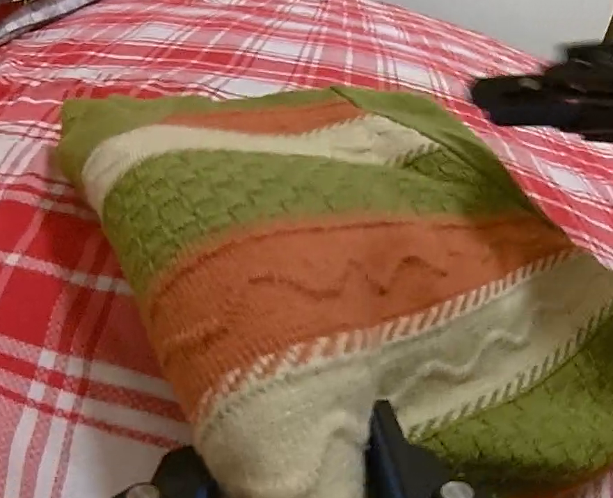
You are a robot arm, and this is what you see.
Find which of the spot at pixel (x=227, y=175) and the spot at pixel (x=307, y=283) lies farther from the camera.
spot at pixel (x=227, y=175)

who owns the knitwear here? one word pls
Unknown

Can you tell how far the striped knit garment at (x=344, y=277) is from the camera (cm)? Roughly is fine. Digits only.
12

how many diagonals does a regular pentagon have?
A regular pentagon has five diagonals.

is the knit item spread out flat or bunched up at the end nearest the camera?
It's bunched up at the end nearest the camera.

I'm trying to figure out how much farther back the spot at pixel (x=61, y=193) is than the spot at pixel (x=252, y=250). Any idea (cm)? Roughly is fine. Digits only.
7

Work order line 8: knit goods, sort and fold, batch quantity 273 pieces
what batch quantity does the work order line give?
The batch quantity is 273 pieces.

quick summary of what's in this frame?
A green, orange and cream striped knit item lies on a red and white plaid cloth, with dark gripper parts at the edges of the view.

